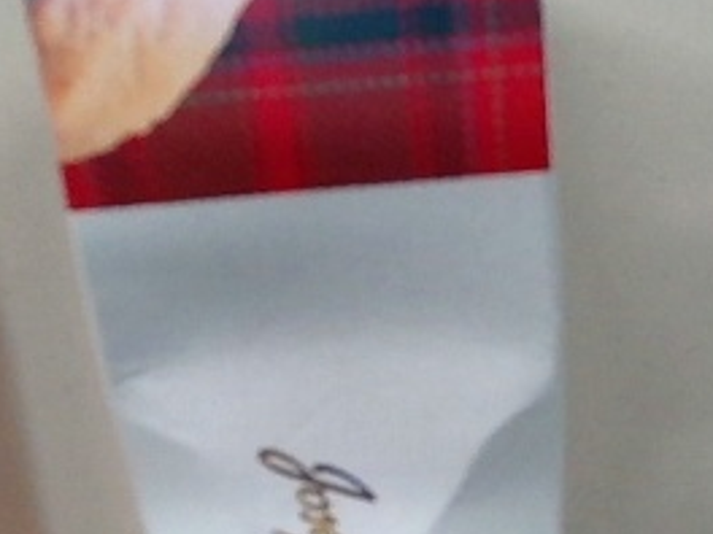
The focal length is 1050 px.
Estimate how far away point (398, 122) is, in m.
0.096
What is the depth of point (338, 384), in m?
0.105
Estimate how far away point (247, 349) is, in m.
0.104
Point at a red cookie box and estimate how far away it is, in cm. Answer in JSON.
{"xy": [328, 459], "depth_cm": 10.7}
